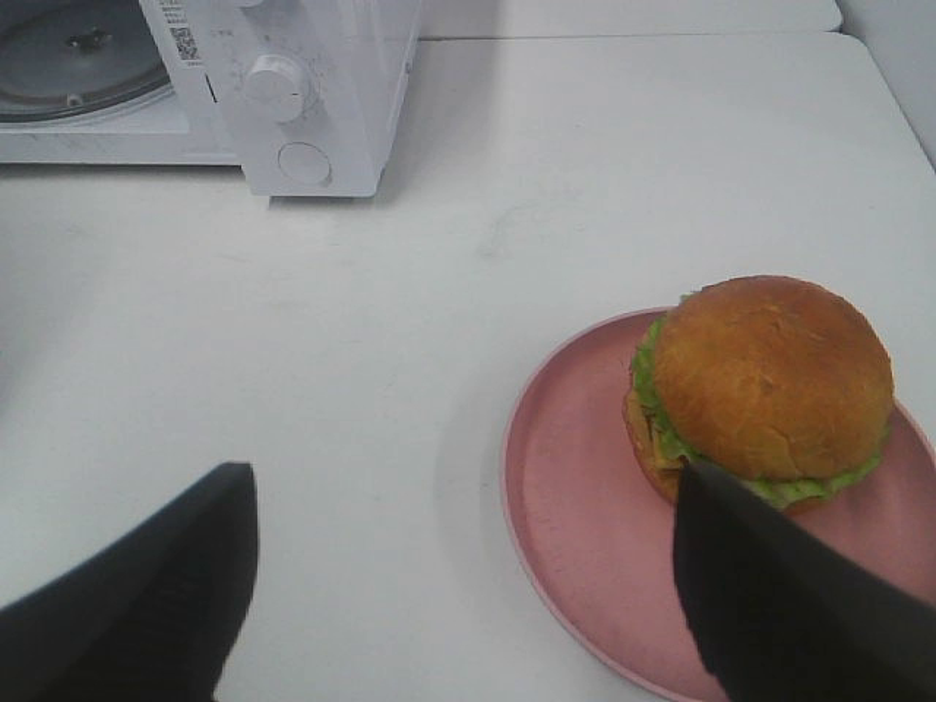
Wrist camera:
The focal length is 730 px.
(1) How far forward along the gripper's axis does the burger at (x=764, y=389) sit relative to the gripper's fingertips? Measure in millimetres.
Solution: 168
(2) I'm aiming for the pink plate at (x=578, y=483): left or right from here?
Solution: right
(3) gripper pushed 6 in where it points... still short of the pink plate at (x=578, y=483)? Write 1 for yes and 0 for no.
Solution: 1
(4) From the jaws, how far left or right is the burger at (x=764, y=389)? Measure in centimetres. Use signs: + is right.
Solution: +12.5
